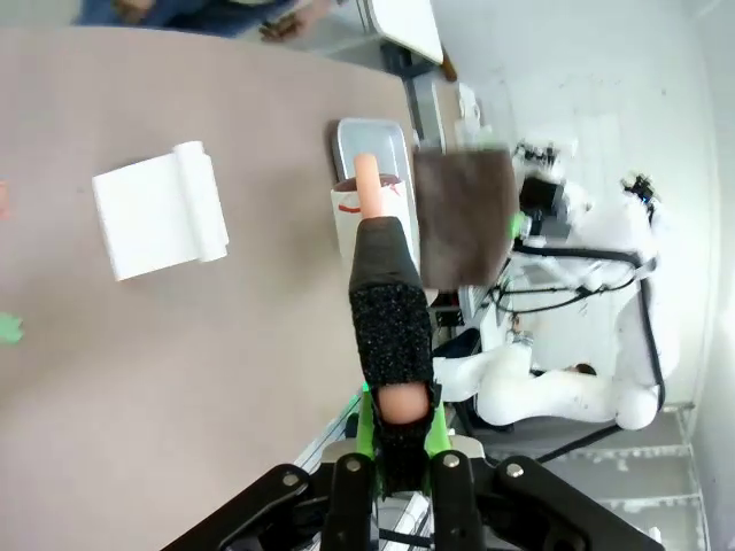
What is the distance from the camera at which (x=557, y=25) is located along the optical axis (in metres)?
2.809

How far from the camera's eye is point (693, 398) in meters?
3.216

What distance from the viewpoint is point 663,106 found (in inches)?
104.49

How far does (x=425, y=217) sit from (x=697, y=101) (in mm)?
3673

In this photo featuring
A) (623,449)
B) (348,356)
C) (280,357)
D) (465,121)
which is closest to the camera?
(280,357)

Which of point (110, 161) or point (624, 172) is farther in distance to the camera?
point (624, 172)

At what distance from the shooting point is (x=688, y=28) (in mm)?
2276

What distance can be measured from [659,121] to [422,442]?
3815 millimetres

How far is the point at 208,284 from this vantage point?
0.456 metres

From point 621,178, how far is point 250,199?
3486 mm

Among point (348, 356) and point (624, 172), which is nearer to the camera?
point (348, 356)

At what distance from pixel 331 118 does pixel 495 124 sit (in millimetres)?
3108

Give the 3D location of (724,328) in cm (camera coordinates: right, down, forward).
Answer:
(314.0, 42.1, 271.6)

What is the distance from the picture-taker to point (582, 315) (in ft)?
11.637

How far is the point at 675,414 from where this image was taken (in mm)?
3239

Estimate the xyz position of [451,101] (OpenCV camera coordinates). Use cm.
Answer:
(43.4, -95.5, 204.6)

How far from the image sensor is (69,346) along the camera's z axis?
0.298m

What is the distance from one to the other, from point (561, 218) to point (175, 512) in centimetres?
64.0

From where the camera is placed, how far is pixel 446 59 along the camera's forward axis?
3108 mm

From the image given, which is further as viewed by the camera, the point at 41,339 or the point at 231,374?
the point at 231,374

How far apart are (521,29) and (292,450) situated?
12.047 ft

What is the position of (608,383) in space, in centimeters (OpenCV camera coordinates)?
(53.4, 23.0, 81.2)

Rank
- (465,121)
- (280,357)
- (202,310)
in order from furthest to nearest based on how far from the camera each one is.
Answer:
(465,121) → (280,357) → (202,310)
